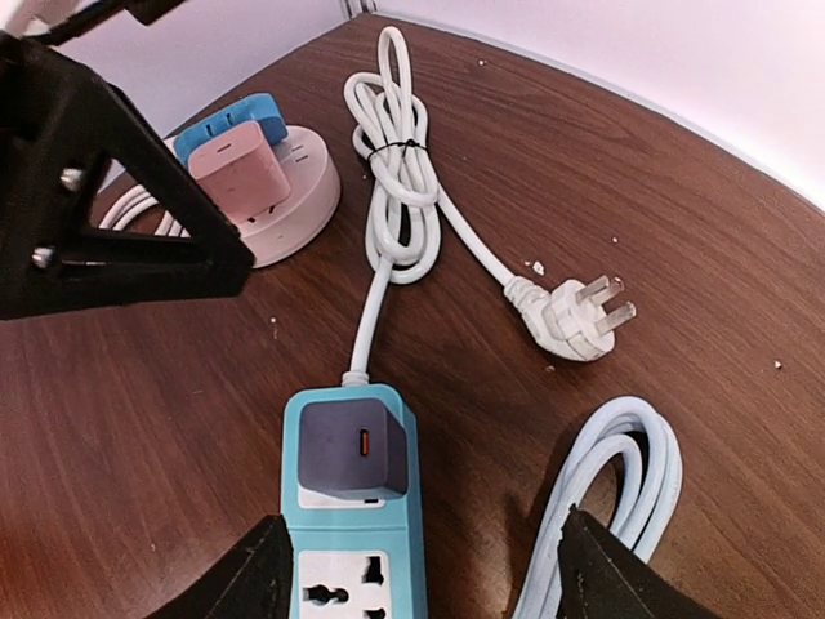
> Looking at this image, which object is farther from the gripper's fingertips: the round pink socket at [284, 191] or the teal power strip at [398, 556]?
the round pink socket
> Is the white three-pin plug at [572, 310] positioned left of the gripper? Yes or no?
no
> To get the white three-pin plug at [572, 310] onto the teal power strip at [398, 556], is the required image direction down or up?
down
> Does a forward translation of 6.6 inches carry the gripper's fingertips past the point level with the white three-pin plug at [572, 310]? Yes or no?
yes
